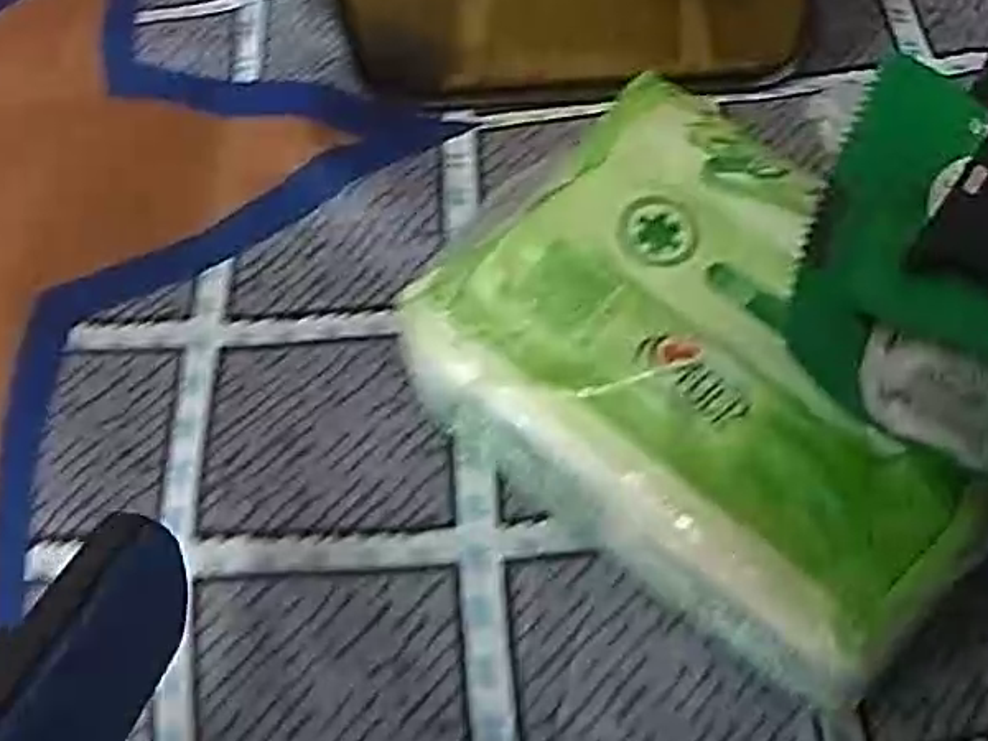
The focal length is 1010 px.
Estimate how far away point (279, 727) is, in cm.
11.5
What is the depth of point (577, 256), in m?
0.121
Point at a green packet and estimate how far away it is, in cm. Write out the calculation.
Location: (595, 338)
Endpoints: (523, 206), (949, 586)
Apparent size = √((949 − 523)² + (586 − 206)²) = 571 px
True size ≈ 6.8 cm
Depth = focal length × true size ÷ apparent size = 1010 × 6.8 ÷ 571 = 12.0 cm
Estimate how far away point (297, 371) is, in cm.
14.7
